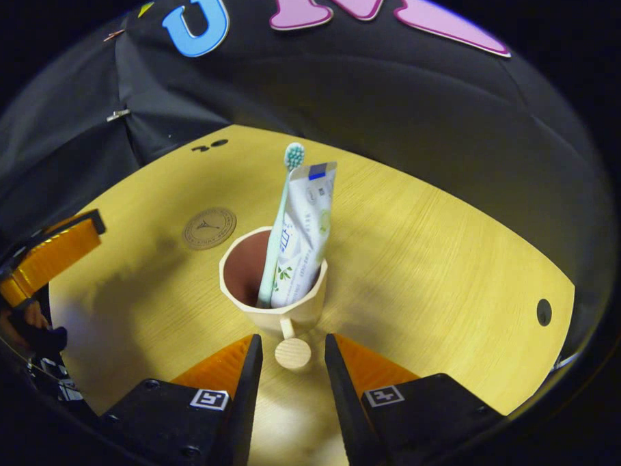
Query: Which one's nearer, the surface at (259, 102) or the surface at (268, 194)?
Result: the surface at (268, 194)
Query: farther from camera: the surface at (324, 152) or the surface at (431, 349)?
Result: the surface at (324, 152)
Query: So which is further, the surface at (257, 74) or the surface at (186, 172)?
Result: the surface at (186, 172)
